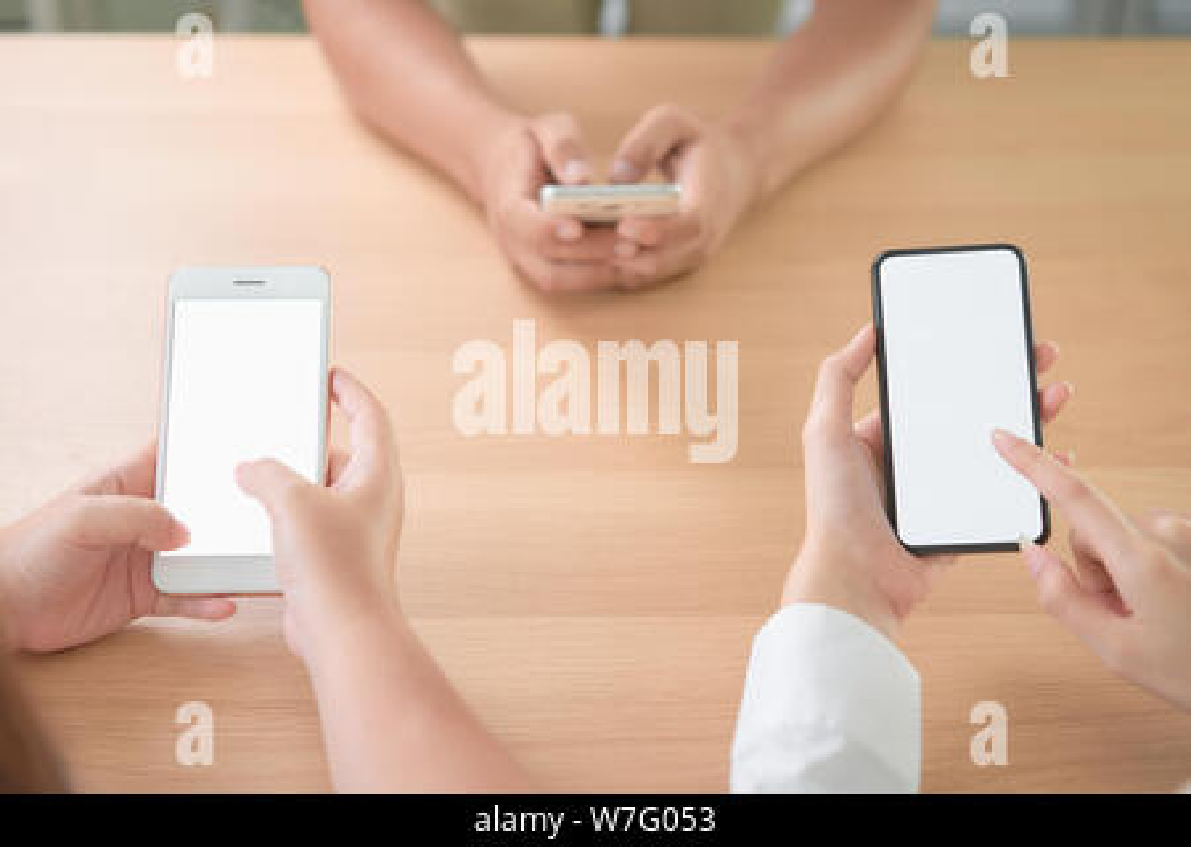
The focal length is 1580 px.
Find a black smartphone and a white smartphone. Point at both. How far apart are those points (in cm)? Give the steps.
Black smartphone: pixel (956, 395), depth ≈ 72.9 cm
White smartphone: pixel (236, 414), depth ≈ 73.4 cm
Gap across the image ≈ 33.4 cm
Depth gap = 73.4 - 72.9 = 0.5 cm
Distance = √(gap across the image² + depth gap²) = √(33.4² + 0.5²) = 33.4 cm
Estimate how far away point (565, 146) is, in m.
0.88
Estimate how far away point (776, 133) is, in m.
0.93
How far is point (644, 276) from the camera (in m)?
0.86
